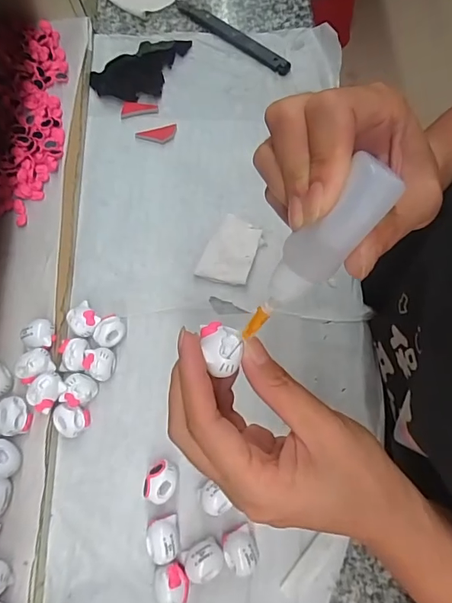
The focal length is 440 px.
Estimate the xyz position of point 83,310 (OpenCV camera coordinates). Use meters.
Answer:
(-0.111, 0.006, 0.346)

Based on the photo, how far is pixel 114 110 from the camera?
40.6cm

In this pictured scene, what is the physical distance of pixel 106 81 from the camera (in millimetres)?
407

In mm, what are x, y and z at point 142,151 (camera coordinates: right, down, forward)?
(-78, -141, 395)

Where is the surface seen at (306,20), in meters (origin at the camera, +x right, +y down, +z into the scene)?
(0.085, -0.298, 0.432)

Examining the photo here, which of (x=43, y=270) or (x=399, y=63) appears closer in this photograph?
(x=43, y=270)

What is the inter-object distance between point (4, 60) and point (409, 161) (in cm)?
39.1

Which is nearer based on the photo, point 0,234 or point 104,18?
point 0,234

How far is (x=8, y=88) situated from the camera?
1.272 ft

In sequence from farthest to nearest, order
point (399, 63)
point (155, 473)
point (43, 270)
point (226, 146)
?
point (399, 63) > point (226, 146) > point (43, 270) > point (155, 473)

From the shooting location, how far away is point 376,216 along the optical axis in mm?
146

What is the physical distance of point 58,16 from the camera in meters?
0.41

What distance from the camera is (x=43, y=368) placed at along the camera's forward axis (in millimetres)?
324

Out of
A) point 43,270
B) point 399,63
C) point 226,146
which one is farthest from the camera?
point 399,63

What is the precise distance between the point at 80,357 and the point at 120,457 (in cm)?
7.8

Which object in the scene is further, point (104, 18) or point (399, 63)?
point (399, 63)

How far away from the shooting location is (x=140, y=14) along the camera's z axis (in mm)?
433

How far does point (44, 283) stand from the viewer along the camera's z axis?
352 millimetres

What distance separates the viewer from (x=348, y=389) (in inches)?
13.49

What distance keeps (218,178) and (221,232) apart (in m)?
0.06

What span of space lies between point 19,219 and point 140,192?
0.10 metres

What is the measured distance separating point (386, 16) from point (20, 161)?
164.8 cm

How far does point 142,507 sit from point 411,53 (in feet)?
6.49
